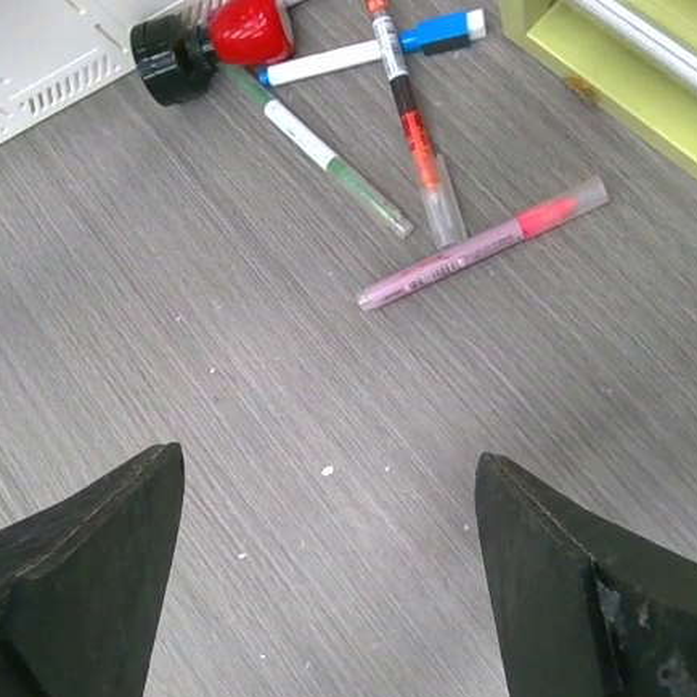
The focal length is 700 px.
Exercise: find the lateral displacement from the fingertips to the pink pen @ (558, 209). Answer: For the pink pen: 0.099 metres to the right.
